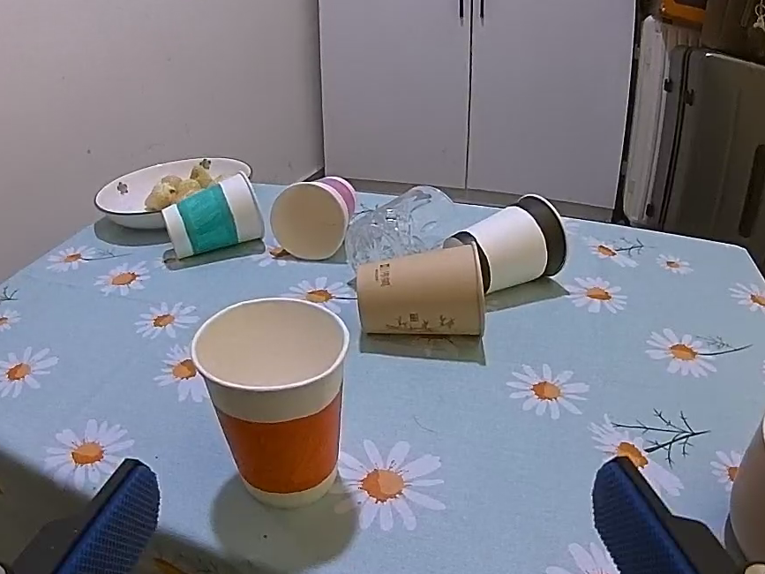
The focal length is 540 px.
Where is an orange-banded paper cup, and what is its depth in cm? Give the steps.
Location: (268, 361)
Endpoints: (256, 497), (274, 298)
Size in the image = √((274 − 256)² + (497 − 298)²) = 200 px
Real size ≈ 10.5 cm
Depth = focal length × real size ÷ size in the image = 540 × 10.5 ÷ 200 = 28.4 cm
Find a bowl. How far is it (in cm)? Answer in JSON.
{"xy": [131, 193], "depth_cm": 67.3}
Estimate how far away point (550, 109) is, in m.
1.54
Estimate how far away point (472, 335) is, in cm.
38.9
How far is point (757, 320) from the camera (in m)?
0.41
